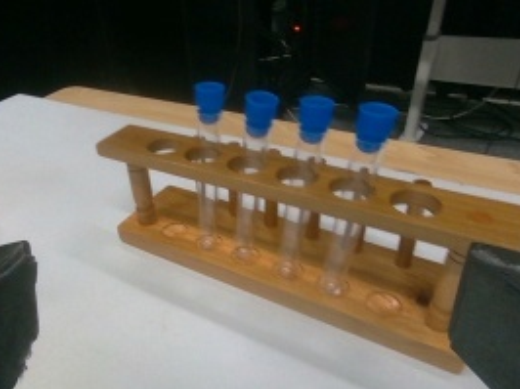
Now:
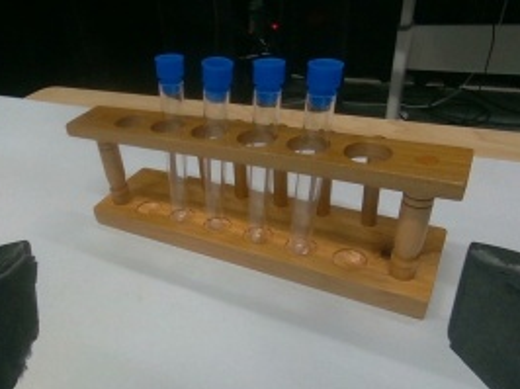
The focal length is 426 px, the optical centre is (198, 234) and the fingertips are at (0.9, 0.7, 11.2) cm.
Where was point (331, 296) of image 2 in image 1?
[362, 340]
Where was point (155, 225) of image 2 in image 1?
[181, 250]
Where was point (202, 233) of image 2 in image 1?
[230, 263]
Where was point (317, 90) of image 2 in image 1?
[367, 136]
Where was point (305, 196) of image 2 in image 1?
[341, 231]
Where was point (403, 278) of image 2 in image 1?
[441, 330]
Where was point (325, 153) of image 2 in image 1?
[369, 199]
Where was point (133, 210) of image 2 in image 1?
[159, 231]
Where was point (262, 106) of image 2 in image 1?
[306, 144]
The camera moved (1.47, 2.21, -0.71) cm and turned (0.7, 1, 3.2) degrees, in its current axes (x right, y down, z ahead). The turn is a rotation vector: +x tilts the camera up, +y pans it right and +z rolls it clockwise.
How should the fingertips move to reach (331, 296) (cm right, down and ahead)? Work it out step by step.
Match in image 1: (362, 340)
Lens distortion: small
With the camera's turn undone = (362, 340) rotated by (-0.7, -1, -3.2) degrees = (360, 336)
Disparity in y = 336 − 296 = 40 px
Pixels from centre = 336 − 234 = 102 px
Depth = (focal length × move down − pixels from centre × move ahead) ÷ disparity = (426 × 2.21 − 102 × (-0.71)) ÷ 40 = (941.46 − (-72.42)) ÷ 40 = 1013.88 ÷ 40 = 25.3 cm
Right of the camera = (x − centre x) × depth ÷ focal length = (331 − 198) × 25.3 ÷ 426 = 7.9 cm
Down from the camera = (y − centre y) × depth ÷ focal length = (296 − 234) × 25.3 ÷ 426 = 3.7 cm
Offset = (right, down, depth) − fingertips = (7.9, 3.7, 25.3) − (0.9, 0.7, 11.2) = (7.0, 3.0, 14.1) cm
Between the fingers? no
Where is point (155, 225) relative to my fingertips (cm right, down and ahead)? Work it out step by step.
Match in image 1: (181, 250)
Lens distortion: small
With the camera's turn undone = (181, 250) rotated by (-0.7, -1, -3.2) degrees = (175, 256)
Disparity in y = 256 − 225 = 31 px
Pixels from centre = 256 − 234 = 22 px
Depth = (focal length × move down − pixels from centre × move ahead) ÷ disparity = (426 × 2.21 − 22 × (-0.71)) ÷ 31 = (941.46 − (-15.62)) ÷ 31 = 957.08 ÷ 31 = 30.9 cm
Right of the camera = (x − centre x) × depth ÷ focal length = (155 − 198) × 30.9 ÷ 426 = -3.1 cm
Down from the camera = (y − centre y) × depth ÷ focal length = (225 − 234) × 30.9 ÷ 426 = -0.7 cm
Offset = (right, down, depth) − fingertips = (-3.1, -0.7, 30.9) − (0.9, 0.7, 11.2) = (-4.0, -1.4, 19.7) cm
Between the fingers? no
